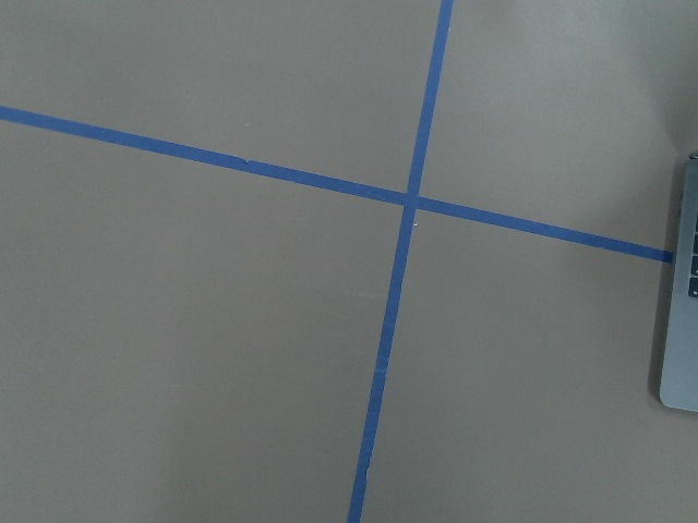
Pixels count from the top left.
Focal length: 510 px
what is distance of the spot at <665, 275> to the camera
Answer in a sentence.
I'd say 43.4cm.
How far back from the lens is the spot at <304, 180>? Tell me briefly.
40.2cm from the camera.
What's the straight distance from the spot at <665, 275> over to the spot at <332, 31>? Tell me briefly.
About 34.9cm apart.
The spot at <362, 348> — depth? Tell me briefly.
39.9cm from the camera.
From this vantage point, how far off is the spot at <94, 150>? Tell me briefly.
About 38.3cm.
